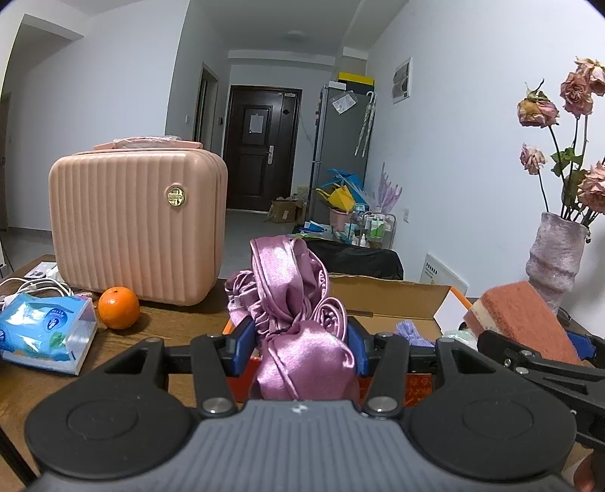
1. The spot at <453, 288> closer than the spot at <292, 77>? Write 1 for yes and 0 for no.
1
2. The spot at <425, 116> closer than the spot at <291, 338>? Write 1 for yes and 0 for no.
0
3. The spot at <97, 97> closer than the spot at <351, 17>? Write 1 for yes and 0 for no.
1
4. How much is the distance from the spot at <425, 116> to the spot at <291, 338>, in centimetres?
186 cm.
